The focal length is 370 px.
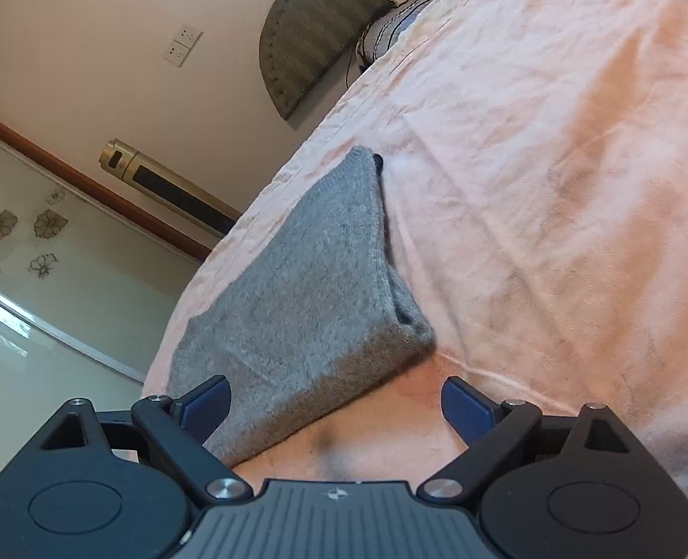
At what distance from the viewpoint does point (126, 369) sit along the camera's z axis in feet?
3.387

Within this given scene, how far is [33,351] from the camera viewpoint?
32.16 inches

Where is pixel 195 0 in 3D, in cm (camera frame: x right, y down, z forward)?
(-55.5, -107.7, 102.8)

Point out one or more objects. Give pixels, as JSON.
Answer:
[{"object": "flower-patterned glass door", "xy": [4, 260]}]

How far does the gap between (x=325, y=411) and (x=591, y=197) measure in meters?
0.163

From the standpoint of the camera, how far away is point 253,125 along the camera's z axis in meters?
1.358

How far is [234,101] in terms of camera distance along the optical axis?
1.292 m

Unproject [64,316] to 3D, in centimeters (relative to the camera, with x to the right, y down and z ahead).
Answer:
(-96.0, 11.6, 100.1)

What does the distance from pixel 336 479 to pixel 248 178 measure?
4.863ft

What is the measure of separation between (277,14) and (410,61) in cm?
103.1

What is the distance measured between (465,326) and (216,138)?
147.5 cm

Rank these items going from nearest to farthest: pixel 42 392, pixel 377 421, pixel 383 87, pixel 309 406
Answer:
pixel 377 421 < pixel 309 406 < pixel 383 87 < pixel 42 392

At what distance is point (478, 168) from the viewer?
0.625ft

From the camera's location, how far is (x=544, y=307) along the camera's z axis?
0.120 m

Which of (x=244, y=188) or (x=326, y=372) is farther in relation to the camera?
(x=244, y=188)

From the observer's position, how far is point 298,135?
139.7 centimetres

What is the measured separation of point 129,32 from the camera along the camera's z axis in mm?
1052

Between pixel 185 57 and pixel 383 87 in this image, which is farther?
pixel 185 57
